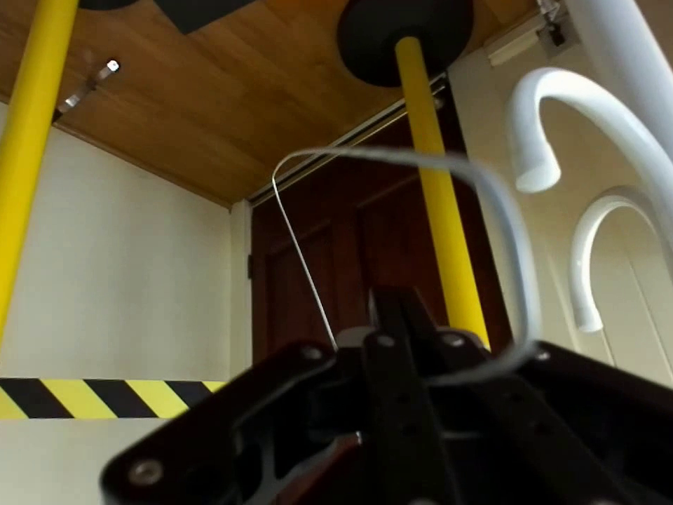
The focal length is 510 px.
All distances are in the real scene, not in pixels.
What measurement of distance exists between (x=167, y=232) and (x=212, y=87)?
534 millimetres

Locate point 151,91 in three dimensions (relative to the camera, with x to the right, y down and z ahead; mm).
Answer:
(-549, -477, 1496)

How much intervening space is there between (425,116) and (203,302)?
3.192 feet

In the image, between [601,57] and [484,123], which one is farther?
[484,123]

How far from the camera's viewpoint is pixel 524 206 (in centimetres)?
124.0

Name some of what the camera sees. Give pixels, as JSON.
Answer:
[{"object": "hanger", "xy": [525, 246]}]

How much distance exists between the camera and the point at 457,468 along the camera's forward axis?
0.293 feet

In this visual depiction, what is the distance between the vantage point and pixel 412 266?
140.1cm

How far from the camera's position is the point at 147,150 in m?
1.728

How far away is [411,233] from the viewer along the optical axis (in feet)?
4.715

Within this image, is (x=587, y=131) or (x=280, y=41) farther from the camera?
(x=280, y=41)

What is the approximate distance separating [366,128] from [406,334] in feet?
5.204

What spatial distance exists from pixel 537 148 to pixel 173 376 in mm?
1493

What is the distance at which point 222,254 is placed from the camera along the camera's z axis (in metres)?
1.906

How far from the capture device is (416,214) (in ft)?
4.737

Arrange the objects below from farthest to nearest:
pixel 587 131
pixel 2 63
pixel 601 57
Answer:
pixel 2 63
pixel 587 131
pixel 601 57

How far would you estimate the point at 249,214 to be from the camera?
1.968 m

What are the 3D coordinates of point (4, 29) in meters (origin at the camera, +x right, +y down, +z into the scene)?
(-0.847, -0.569, 1.265)
